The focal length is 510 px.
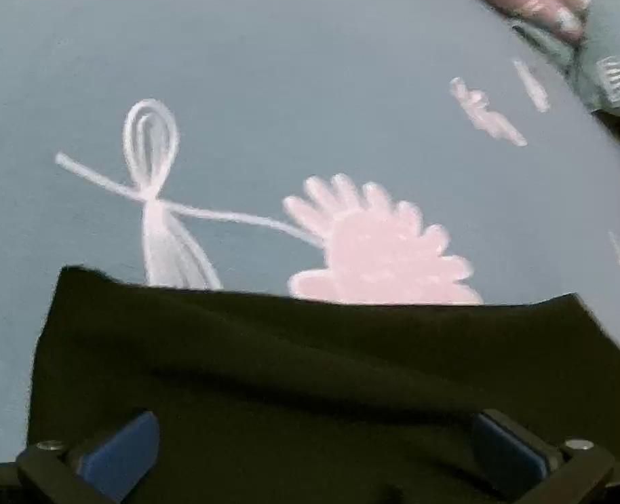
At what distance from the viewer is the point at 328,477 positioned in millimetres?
182

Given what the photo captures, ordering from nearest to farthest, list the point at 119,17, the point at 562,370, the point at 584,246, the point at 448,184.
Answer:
the point at 119,17, the point at 562,370, the point at 448,184, the point at 584,246

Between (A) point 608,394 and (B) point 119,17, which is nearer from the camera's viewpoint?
(B) point 119,17

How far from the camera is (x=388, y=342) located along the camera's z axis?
9.44 inches

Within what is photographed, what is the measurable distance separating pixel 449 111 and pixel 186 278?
35.0 cm

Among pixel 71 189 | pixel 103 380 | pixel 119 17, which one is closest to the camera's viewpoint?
pixel 103 380

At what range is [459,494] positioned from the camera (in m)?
0.21

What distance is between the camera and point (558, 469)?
0.276ft

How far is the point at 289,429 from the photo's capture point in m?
0.18

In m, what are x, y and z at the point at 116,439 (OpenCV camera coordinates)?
(-0.045, 0.042, 0.104)

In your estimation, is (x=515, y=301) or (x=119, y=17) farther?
(x=515, y=301)

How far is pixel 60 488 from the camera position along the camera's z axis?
76mm

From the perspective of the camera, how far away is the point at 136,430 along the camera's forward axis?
0.11m

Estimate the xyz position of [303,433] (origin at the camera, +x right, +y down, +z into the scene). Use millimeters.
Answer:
(-3, 69, 185)

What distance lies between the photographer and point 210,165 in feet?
0.82

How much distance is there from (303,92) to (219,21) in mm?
80

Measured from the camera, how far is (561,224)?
496mm

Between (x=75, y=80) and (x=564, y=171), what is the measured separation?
582 mm

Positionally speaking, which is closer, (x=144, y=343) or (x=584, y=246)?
(x=144, y=343)

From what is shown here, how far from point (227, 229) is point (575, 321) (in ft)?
0.90

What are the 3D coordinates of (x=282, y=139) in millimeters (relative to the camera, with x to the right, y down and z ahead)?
(-16, -67, 295)

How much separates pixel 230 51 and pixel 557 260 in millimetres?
347

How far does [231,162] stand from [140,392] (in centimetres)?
13.7
